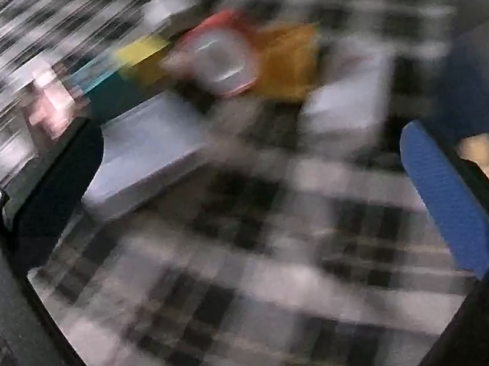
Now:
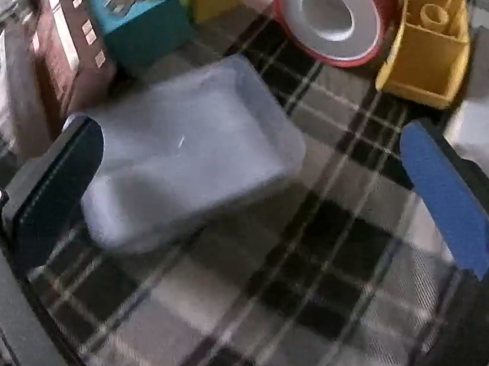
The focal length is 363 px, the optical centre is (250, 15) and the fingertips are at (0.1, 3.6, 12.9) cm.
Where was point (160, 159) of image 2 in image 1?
[122, 154]
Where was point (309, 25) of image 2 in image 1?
[211, 71]
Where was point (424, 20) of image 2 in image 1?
[280, 43]
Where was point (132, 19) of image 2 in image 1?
[100, 82]
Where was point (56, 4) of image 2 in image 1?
[50, 82]
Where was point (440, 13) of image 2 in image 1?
[291, 35]
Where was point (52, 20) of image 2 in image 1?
[45, 98]
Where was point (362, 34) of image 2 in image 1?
[246, 67]
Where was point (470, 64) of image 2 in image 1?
[321, 63]
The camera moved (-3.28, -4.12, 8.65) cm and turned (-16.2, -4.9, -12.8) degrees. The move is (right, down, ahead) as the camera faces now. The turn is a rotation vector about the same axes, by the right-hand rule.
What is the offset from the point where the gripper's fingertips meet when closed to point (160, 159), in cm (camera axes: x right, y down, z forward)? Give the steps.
Match in image 1: (122, 154)
Lens distortion: large, but it mostly cancels out here
With the camera's turn undone = (122, 154) rotated by (16.2, 4.9, 12.8) degrees = (147, 18)
Disparity in y = 18 - 159 = -141 px
Pixels from centre = 18 - 15 = 3 px
Depth = (focal length × move down - pixels from centre × move ahead) / disparity = (363 × (-4.12) - 3 × 8.65) / (-141) = (-1495.56 - 25.95) / (-141) = -1521.51 / (-141) = 10.8 cm
Right of the camera ≈ -2.9 cm
Down from the camera ≈ 4.7 cm
Offset = (right, down, depth) - fingertips = (-2.9, 4.7, 10.8) - (0.1, 3.6, 12.9) = (-3.0, 1.1, -2.1) cm
Between the fingers? maybe
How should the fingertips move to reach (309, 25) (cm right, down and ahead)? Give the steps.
Match in image 1: (211, 71)
Lens distortion: small
With the camera's turn undone = (211, 71) rotated by (16.2, 4.9, 12.8) degrees = (242, -38)
Disparity in x = 242 - 309 = -67 px
Pixels from centre = 242 - 250 = -8 px
Depth = (focal length × move right - pixels from centre × move ahead) / disparity = (363 × (-3.28) - (-8) × 8.65) / (-67) = (-1190.64 - (-69.2)) / (-67) = -1121.44 / (-67) = 16.7 cm
Right of the camera = (x - centre x) × depth / focal length = (309 - 250) × 16.7 / 363 = 2.7 cm
Down from the camera = (y - centre y) × depth / focal length = (25 - 15) × 16.7 / 363 = 0.5 cm
Offset = (right, down, depth) - fingertips = (2.7, 0.5, 16.7) - (0.1, 3.6, 12.9) = (2.6, -3.1, 3.8) cm
Between the fingers? no
